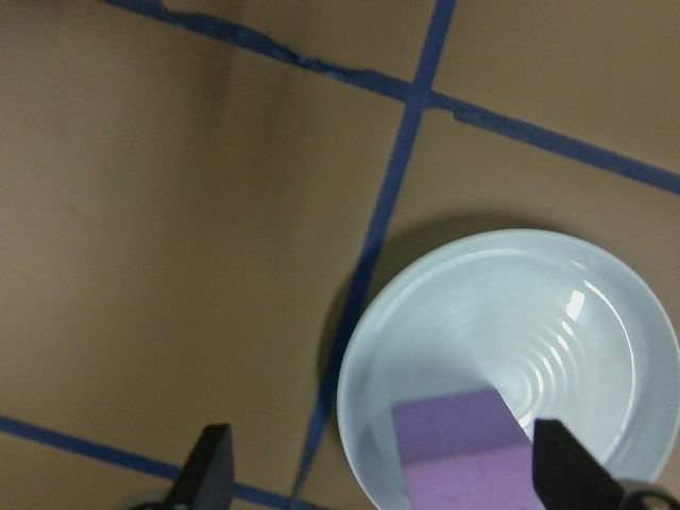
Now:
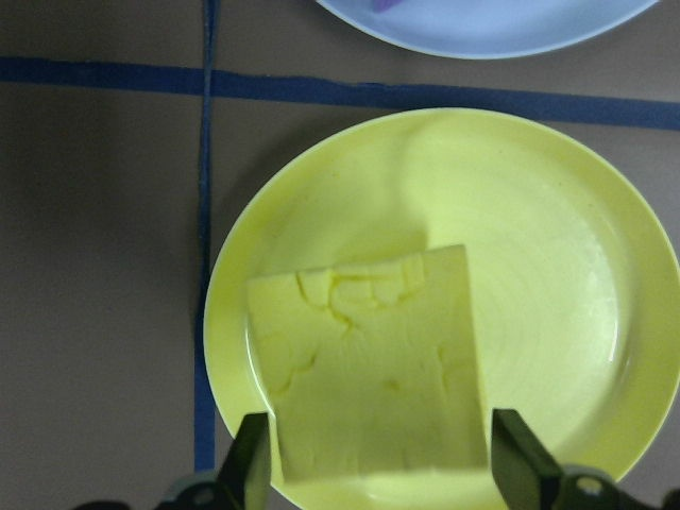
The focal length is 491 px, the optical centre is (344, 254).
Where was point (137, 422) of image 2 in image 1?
out of view
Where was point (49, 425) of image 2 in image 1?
out of view
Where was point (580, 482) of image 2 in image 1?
on the gripper
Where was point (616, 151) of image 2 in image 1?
out of view
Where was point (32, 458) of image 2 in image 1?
out of view
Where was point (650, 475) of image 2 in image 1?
out of view
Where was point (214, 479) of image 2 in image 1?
on the gripper
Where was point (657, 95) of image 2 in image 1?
out of view
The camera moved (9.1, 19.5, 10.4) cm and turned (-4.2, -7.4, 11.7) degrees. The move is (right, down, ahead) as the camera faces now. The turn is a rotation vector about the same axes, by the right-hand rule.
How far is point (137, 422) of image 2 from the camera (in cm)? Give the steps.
In image 1: out of view, so can't triangulate
Estimated depth ≈ 25.3 cm
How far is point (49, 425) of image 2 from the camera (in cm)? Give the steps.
In image 1: out of view, so can't triangulate
Estimated depth ≈ 25.6 cm
